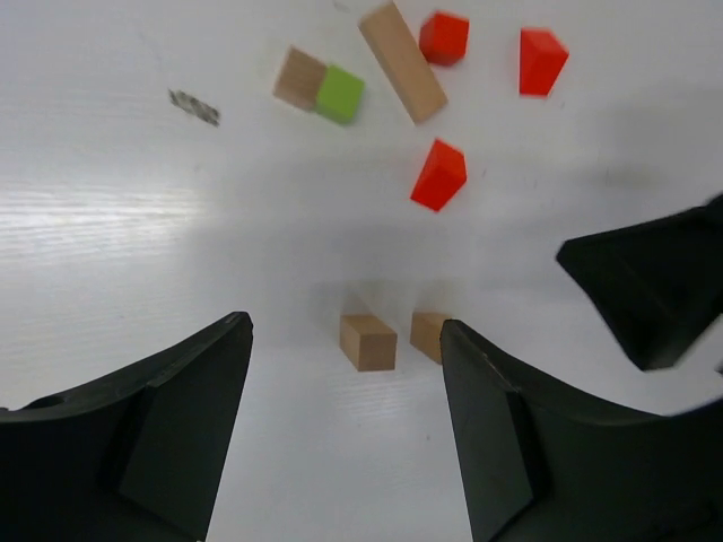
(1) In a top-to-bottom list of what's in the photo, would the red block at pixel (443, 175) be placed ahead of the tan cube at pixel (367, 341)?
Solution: yes
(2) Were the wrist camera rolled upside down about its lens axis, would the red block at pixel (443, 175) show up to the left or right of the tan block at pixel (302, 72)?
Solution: left
